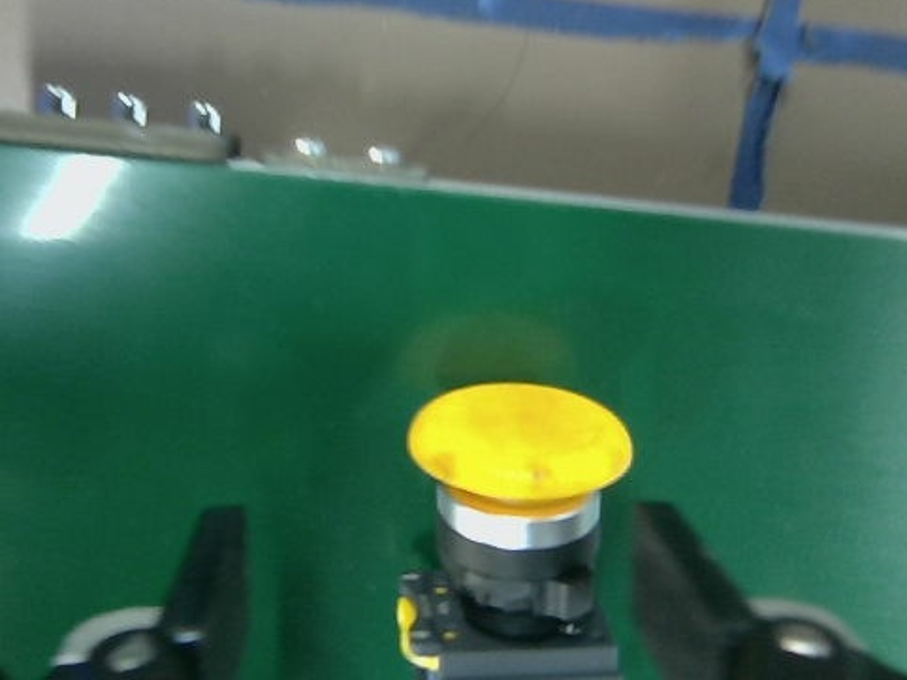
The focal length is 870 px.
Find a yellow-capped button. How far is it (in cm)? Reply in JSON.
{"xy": [525, 445], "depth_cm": 15.9}
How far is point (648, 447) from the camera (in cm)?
18.1
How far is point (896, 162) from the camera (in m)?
0.241
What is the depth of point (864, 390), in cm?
18.1
